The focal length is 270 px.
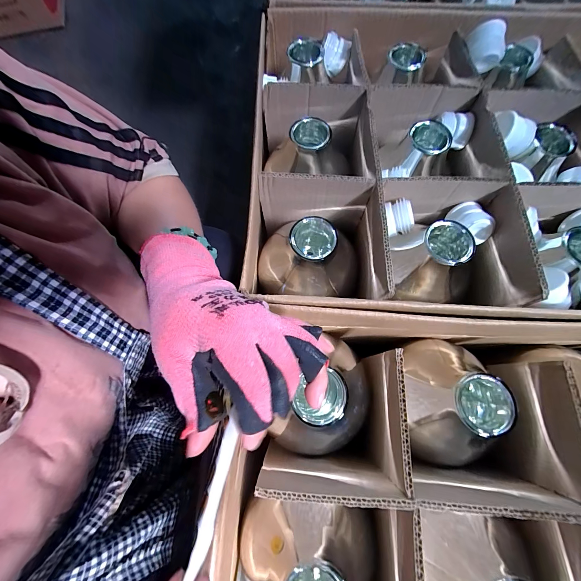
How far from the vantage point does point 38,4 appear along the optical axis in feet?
2.78

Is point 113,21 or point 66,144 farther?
point 113,21

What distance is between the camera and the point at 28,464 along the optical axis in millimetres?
183

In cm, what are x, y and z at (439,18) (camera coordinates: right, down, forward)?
(21.5, -39.1, 39.3)

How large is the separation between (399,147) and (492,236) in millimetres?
166

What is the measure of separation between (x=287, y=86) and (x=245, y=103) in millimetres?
551

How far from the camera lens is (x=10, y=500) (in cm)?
17.3

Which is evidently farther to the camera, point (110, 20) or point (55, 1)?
point (110, 20)

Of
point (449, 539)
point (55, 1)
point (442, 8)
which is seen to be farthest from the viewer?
point (55, 1)

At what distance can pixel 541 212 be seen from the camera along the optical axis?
340 mm

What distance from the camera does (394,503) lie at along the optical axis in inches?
8.26

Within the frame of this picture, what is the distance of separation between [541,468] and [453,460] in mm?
73

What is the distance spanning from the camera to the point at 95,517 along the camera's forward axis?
0.28 m

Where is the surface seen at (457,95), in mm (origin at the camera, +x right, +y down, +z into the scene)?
(215, -251, 352)

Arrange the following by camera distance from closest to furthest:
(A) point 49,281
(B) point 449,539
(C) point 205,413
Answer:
(C) point 205,413
(A) point 49,281
(B) point 449,539

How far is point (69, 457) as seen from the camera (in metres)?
0.20

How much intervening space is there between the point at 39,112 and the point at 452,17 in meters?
0.53

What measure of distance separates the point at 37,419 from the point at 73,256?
0.392ft

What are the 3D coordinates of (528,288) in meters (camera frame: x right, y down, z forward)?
(0.239, -0.002, 0.275)

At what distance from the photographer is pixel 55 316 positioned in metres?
0.20

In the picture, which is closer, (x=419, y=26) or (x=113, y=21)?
(x=419, y=26)

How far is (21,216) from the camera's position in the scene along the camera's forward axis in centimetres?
16.7

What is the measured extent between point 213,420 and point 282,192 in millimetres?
268
